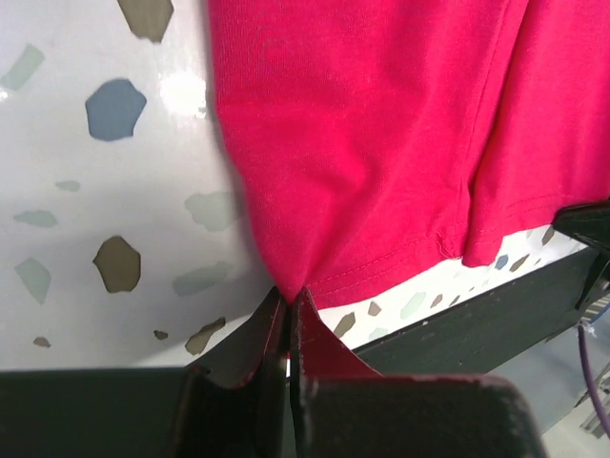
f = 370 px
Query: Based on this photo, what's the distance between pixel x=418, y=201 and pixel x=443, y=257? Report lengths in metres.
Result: Roughly 0.047 metres.
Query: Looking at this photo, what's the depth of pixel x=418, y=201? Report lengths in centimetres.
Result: Roughly 16.0 centimetres.
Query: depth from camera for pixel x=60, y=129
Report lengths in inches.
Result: Its depth is about 3.3 inches.
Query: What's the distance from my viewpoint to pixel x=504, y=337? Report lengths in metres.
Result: About 0.320 metres.
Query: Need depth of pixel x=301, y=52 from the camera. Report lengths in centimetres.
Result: Somewhere near 9.9 centimetres.
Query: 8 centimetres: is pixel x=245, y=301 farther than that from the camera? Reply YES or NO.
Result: YES
